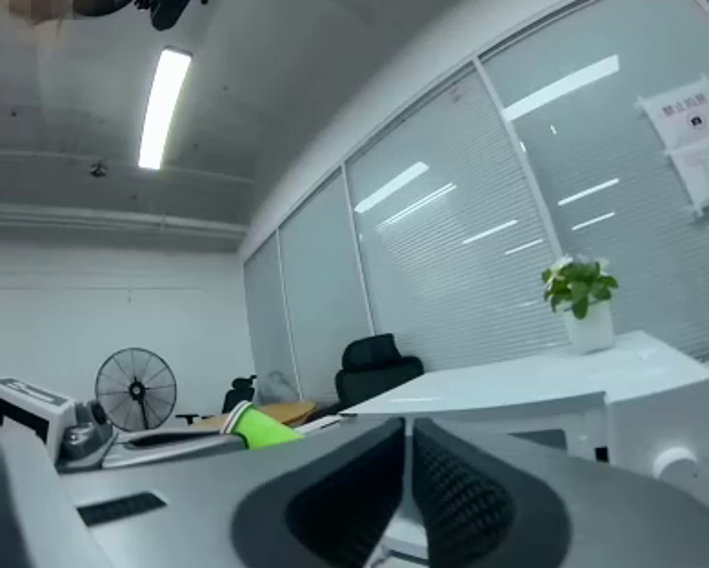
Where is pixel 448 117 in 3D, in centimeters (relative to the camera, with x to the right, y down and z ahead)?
(45.6, -88.0, 123.8)

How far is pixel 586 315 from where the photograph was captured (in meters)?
0.27

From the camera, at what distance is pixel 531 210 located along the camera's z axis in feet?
3.04

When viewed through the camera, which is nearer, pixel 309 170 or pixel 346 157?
pixel 346 157

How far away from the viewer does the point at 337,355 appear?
1908 millimetres

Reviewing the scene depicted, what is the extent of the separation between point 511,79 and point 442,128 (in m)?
0.43

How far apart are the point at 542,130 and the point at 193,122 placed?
3305 mm

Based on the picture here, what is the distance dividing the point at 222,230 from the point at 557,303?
3.50m

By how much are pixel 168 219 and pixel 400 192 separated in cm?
271.8

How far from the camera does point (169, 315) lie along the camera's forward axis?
2.93 meters

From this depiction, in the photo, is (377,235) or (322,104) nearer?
(377,235)

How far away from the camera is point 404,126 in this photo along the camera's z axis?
1.47 meters

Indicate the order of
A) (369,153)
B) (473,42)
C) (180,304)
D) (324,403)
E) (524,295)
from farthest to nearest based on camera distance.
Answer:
1. (180,304)
2. (324,403)
3. (369,153)
4. (473,42)
5. (524,295)

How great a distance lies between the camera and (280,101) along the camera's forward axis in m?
2.60

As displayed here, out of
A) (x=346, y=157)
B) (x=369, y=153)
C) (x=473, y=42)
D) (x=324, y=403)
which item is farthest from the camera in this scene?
(x=324, y=403)

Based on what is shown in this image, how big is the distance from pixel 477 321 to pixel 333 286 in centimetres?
107.8

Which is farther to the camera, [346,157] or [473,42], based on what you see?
[346,157]

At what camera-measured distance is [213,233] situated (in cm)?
320.6

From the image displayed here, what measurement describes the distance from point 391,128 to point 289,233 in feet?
4.31

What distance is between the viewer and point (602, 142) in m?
0.69

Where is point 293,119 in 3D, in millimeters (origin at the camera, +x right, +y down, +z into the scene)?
(-661, -1629, 2543)

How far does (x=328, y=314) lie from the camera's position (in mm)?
1982

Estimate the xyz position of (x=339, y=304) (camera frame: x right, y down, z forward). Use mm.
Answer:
(-107, 142, 1883)
